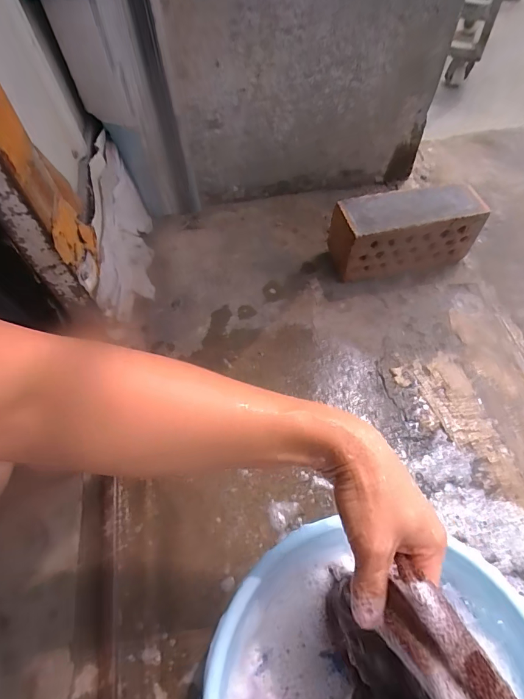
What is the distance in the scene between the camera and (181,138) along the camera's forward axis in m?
0.649

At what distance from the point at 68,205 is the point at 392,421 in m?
0.479

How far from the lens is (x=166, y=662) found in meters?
0.406

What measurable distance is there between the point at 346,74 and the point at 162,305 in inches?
18.00

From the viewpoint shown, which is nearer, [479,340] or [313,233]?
[479,340]

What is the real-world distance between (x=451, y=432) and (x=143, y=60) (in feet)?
2.147

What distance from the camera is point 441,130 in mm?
1181

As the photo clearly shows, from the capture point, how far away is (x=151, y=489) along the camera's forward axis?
0.503 meters

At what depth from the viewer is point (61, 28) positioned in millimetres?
507

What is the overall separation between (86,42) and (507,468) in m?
0.763

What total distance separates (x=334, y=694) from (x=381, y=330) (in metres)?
0.445

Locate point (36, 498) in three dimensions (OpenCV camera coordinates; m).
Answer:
(-0.284, 0.186, 0.502)

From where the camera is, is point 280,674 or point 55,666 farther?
point 55,666

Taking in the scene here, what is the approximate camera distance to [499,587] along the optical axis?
0.344 meters

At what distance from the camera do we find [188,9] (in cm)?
51.3

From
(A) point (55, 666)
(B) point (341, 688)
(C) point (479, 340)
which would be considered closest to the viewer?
(B) point (341, 688)

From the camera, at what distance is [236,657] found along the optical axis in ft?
1.133

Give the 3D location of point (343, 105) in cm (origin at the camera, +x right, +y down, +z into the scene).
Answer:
(13.5, -40.4, 66.1)

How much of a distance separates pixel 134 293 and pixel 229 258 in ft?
0.619

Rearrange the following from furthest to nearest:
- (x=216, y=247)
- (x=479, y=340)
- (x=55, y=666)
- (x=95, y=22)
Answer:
(x=216, y=247), (x=479, y=340), (x=95, y=22), (x=55, y=666)

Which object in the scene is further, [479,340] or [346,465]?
[479,340]

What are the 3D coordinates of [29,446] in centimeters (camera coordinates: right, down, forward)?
(-13.5, 5.6, 23.2)

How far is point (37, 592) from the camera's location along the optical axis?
1.470ft
